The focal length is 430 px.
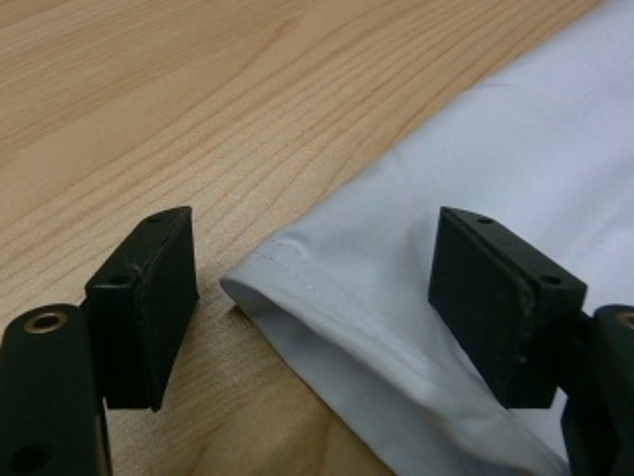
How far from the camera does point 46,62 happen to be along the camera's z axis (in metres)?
0.14

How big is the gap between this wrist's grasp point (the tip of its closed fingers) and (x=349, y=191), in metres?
0.02

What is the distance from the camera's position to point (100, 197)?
0.372 feet

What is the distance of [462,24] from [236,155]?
0.11 metres

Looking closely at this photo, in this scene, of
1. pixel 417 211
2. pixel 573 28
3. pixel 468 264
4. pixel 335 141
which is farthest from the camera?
pixel 573 28

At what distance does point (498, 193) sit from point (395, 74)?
0.204 ft

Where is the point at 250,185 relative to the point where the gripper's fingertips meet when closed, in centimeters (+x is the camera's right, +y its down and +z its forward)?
(-1.9, -2.3, 0.8)

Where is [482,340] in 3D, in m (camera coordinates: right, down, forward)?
(0.030, 0.019, 0.081)

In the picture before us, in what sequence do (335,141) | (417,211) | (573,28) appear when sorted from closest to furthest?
(417,211) → (335,141) → (573,28)

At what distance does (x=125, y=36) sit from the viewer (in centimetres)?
14.5

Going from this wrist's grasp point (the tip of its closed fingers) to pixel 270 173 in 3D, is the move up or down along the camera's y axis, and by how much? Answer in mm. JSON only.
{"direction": "up", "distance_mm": 26}

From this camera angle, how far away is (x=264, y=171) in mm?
124

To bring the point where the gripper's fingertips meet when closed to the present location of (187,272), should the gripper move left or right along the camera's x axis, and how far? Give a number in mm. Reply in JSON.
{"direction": "left", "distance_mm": 26}

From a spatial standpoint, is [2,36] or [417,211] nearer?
[417,211]

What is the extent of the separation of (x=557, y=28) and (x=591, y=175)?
0.08 metres

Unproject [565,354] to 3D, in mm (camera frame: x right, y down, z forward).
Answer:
(39, 19, 72)

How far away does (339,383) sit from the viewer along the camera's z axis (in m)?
0.09

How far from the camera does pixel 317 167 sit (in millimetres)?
127

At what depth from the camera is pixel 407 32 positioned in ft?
0.53

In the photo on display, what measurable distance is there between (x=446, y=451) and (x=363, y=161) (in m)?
0.08

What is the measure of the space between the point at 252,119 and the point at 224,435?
9.0 cm

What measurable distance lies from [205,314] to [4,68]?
0.11m

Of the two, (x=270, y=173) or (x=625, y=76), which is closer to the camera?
(x=270, y=173)

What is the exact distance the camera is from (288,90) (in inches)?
5.56

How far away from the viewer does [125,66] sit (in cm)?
13.8

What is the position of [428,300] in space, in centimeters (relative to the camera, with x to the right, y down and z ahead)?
(2.4, 1.4, 9.7)

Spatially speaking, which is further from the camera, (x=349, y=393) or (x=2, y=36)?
(x=2, y=36)
